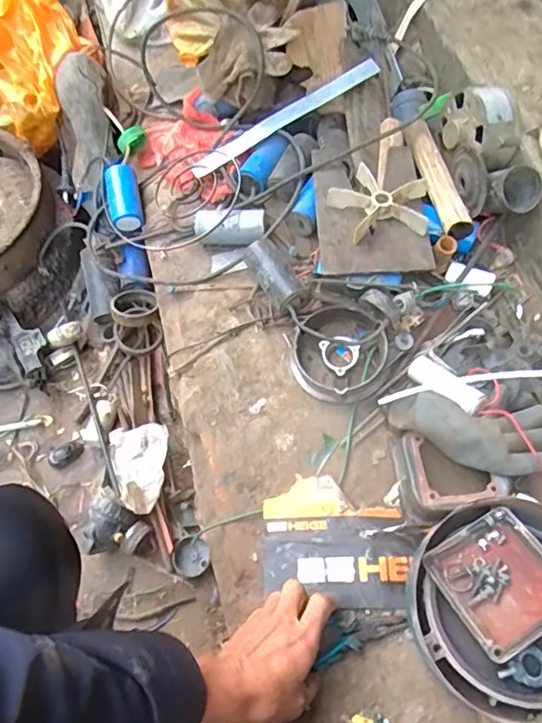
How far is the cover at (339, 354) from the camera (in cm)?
70.5
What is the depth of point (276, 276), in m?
0.722
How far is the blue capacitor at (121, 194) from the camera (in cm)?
88.4
